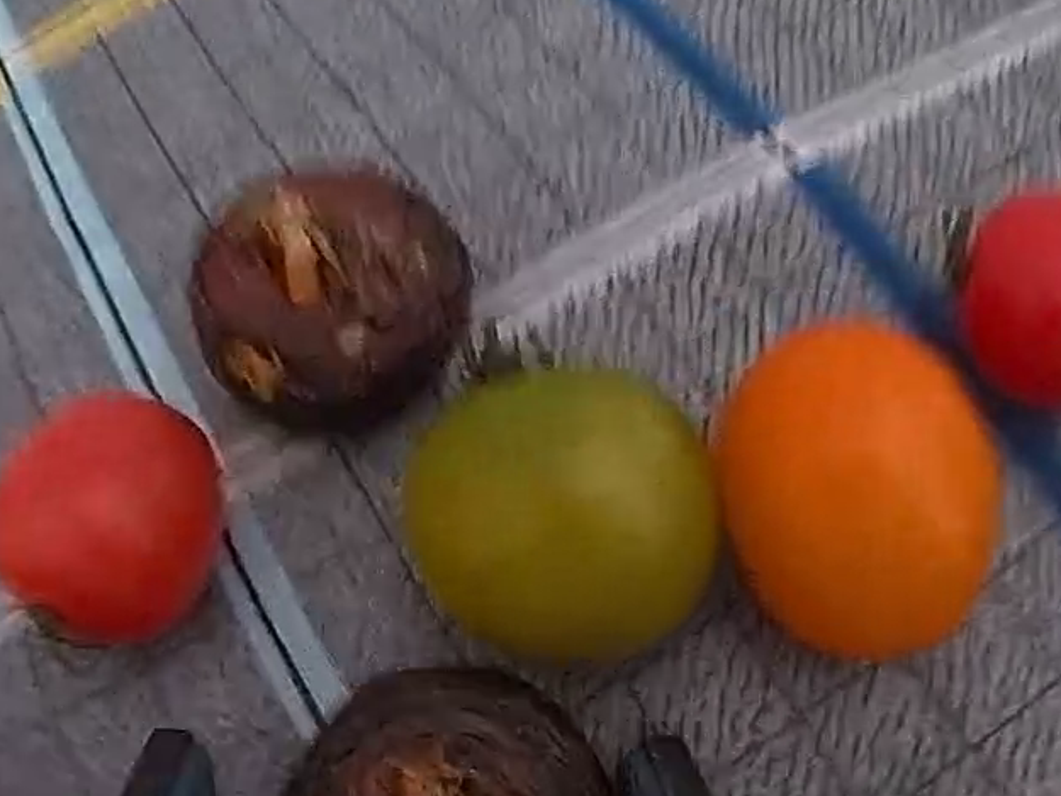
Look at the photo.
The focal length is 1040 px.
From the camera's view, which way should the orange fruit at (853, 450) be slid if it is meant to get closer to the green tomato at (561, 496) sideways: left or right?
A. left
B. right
A. left
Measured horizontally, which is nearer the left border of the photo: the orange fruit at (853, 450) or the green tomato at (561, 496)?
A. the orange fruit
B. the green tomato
B. the green tomato
